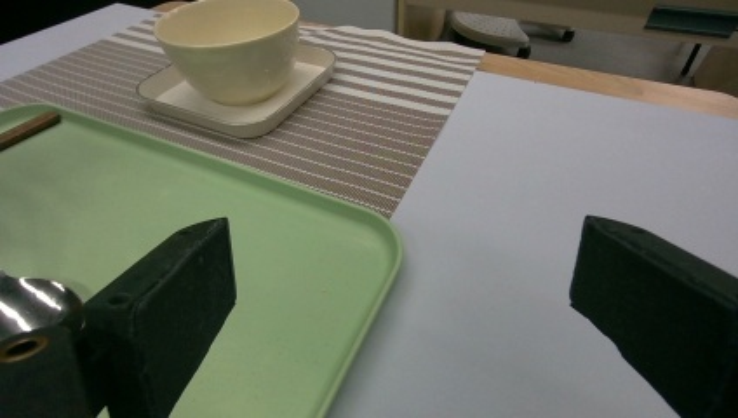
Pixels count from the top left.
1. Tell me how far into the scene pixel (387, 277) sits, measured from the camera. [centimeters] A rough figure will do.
21
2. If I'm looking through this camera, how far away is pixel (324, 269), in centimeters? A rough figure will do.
22
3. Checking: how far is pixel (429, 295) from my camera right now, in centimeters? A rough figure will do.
21
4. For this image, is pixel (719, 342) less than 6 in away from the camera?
Yes
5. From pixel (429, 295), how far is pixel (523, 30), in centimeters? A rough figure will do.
201
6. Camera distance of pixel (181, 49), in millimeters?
284
